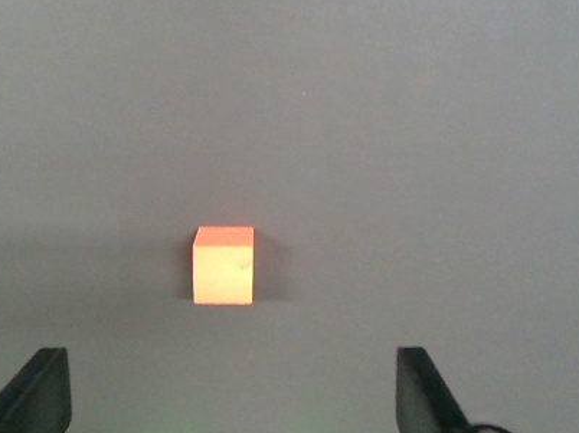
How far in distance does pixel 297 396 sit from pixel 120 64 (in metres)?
0.43

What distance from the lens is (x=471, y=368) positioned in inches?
26.81

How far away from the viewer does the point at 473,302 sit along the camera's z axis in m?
0.66

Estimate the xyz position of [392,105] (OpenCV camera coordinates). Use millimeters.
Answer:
(108, -117, 586)

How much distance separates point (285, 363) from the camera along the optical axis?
66.6 centimetres

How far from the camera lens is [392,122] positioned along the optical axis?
1.938 ft

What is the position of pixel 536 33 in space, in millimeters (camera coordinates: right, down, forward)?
(254, -189, 572)

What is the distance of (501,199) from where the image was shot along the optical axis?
622 mm

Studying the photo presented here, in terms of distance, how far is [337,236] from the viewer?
2.048ft

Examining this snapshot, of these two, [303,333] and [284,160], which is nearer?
[284,160]

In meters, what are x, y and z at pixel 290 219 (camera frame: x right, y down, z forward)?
(0.000, 0.002, 0.615)

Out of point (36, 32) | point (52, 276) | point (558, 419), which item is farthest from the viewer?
point (558, 419)

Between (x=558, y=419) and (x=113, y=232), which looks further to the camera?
(x=558, y=419)

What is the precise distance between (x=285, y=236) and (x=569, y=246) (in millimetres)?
318

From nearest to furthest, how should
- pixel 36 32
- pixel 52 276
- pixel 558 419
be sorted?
pixel 36 32 → pixel 52 276 → pixel 558 419

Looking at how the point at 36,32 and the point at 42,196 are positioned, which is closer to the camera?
the point at 36,32

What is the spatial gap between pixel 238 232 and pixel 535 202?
32.7 centimetres

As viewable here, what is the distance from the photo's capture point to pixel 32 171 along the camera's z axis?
0.58m

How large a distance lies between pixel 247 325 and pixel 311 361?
88 mm

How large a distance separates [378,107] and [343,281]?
198mm

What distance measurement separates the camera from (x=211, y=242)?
0.57 meters

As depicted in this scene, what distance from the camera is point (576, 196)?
2.055 ft

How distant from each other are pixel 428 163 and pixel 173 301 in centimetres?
32.2
